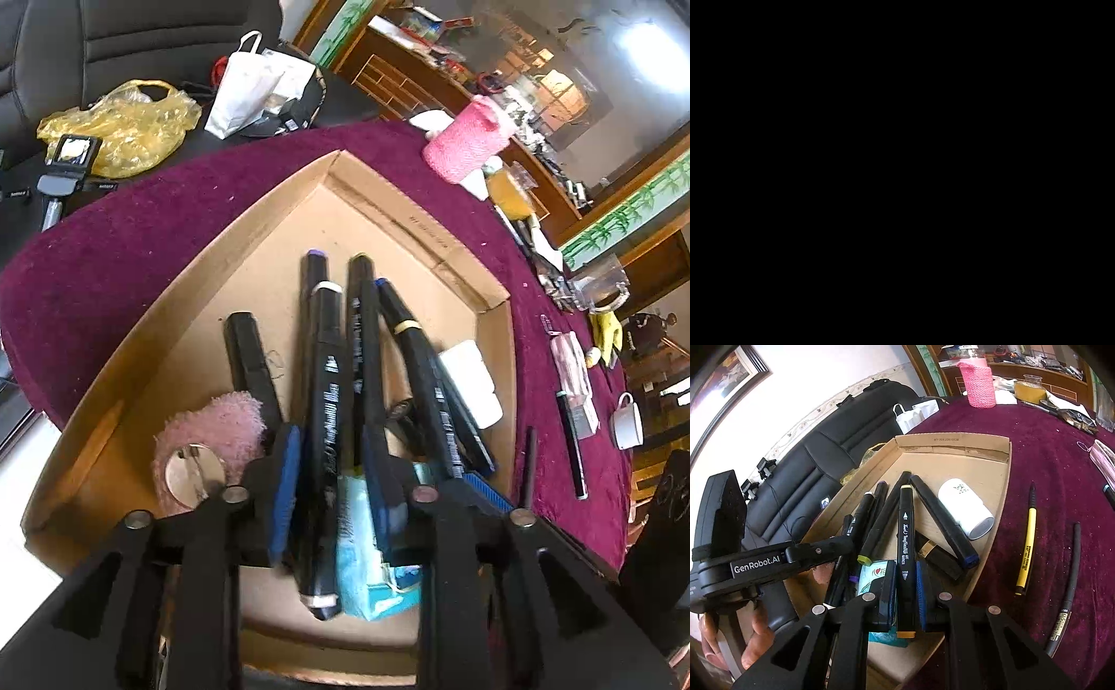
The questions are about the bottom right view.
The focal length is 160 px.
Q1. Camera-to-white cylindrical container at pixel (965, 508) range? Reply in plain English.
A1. Depth: 13.6 centimeters.

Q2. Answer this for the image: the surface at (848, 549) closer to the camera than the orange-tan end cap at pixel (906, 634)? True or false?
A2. False.

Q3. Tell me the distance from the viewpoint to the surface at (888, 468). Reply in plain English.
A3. Approximately 27.5 centimeters.

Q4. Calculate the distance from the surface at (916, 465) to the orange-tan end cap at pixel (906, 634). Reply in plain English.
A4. Roughly 23.1 centimeters.

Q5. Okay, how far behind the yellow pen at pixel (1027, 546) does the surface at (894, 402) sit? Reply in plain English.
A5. 91.0 centimeters, approximately.

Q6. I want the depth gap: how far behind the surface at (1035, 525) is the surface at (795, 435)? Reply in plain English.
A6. Around 75.0 centimeters, I think.

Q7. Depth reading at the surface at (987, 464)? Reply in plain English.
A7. I'd estimate 19.3 centimeters.

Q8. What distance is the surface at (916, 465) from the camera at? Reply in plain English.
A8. Close to 24.9 centimeters.

